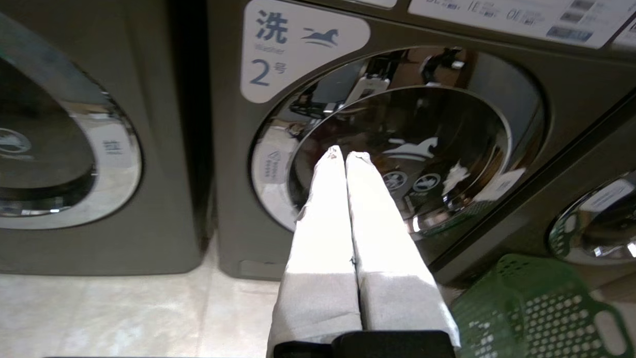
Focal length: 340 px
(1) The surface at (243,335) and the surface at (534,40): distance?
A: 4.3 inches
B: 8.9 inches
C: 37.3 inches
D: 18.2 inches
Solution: C
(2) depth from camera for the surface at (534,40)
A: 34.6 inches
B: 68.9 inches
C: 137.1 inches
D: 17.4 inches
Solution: D
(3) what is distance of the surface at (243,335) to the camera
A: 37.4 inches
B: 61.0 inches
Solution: A
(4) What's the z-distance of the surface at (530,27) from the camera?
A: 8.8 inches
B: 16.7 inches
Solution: B
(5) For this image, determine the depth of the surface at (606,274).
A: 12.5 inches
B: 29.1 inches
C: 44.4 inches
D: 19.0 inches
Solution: C
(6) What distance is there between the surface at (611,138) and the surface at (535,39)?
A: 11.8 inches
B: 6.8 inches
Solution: A
